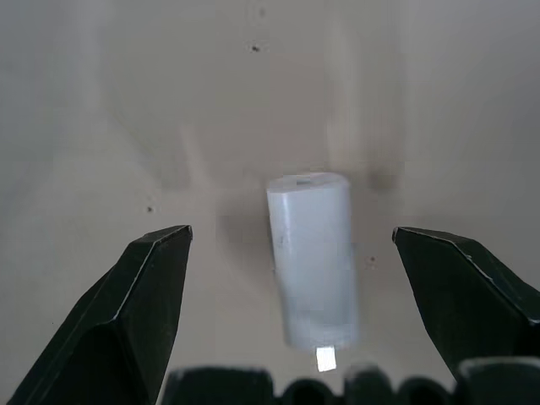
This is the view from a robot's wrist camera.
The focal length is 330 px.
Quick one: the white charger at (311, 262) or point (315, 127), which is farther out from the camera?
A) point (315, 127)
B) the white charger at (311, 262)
A) point (315, 127)
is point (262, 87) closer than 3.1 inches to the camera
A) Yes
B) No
B) No
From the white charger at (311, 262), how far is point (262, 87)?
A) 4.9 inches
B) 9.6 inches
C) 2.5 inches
C) 2.5 inches
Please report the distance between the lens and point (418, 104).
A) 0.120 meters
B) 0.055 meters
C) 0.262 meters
A) 0.120 meters
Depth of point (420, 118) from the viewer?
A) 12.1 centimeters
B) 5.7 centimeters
A) 12.1 centimeters
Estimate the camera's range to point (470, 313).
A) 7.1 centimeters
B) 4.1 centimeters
A) 7.1 centimeters
